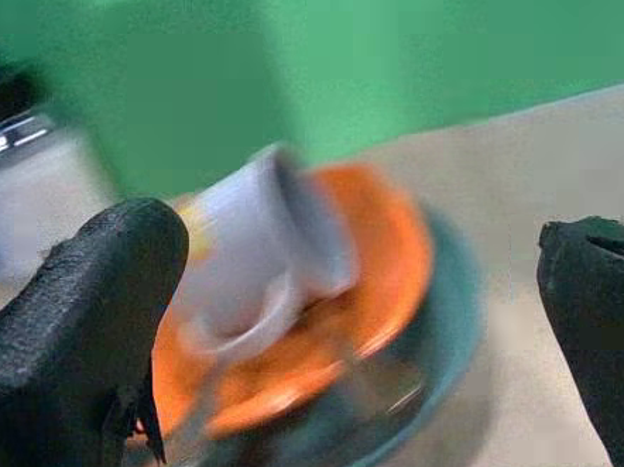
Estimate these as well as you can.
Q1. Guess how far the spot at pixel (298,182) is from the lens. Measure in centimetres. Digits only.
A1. 29.8

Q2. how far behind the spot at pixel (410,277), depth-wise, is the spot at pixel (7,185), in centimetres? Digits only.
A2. 17.2

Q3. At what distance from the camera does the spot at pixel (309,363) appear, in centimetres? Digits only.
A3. 24.1

